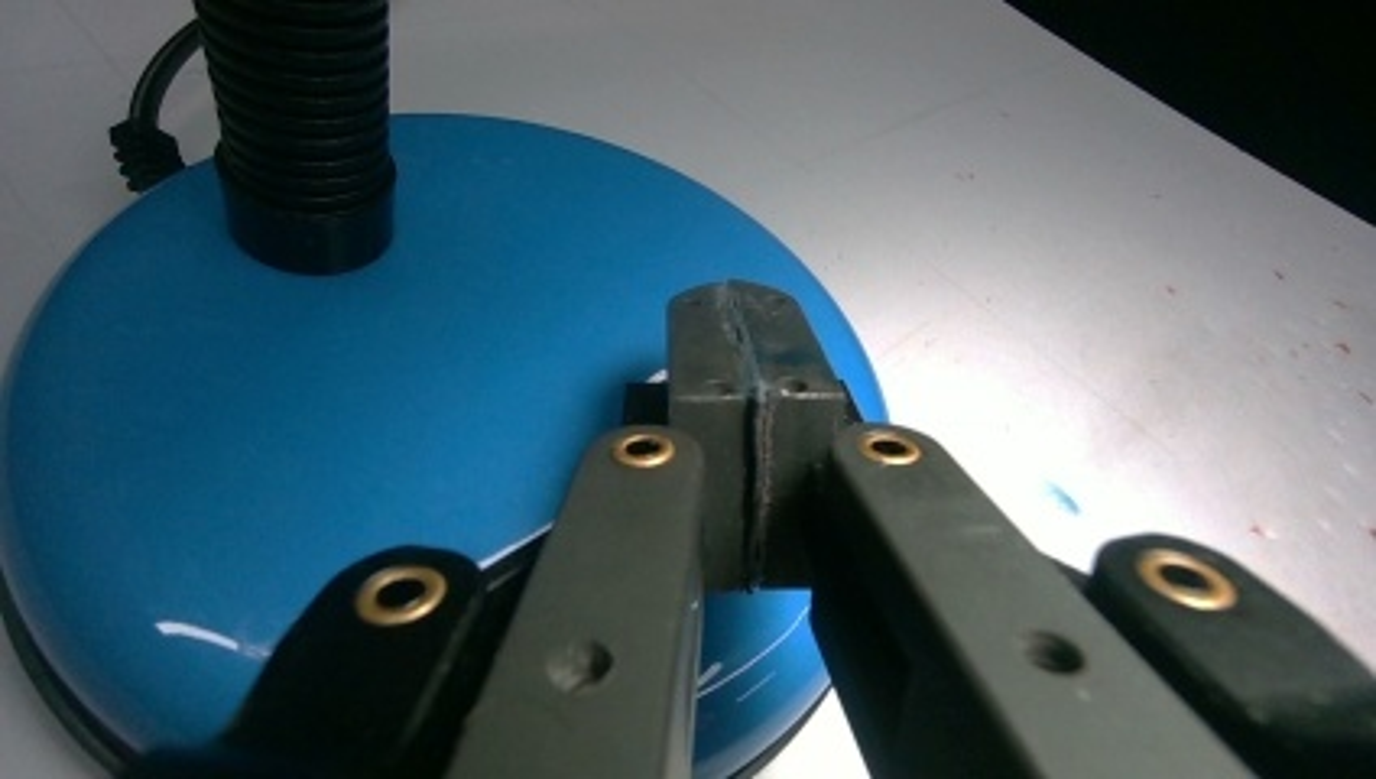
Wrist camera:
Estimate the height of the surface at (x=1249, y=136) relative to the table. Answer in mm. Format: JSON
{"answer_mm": 0}

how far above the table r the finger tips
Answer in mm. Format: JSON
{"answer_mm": 36}

